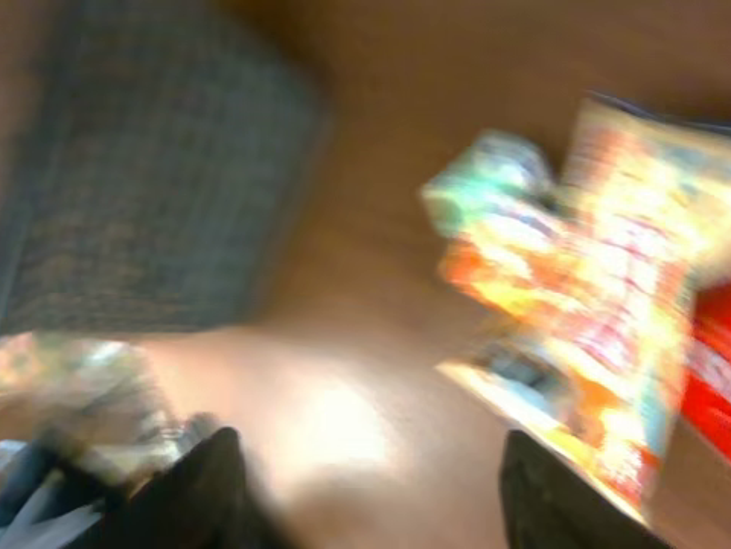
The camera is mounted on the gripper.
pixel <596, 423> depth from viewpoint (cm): 24.6
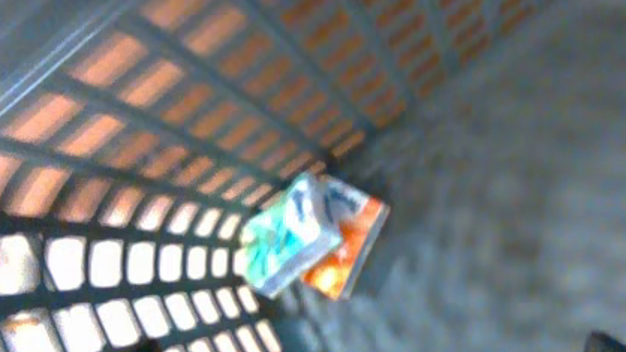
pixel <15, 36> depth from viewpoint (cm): 17.5
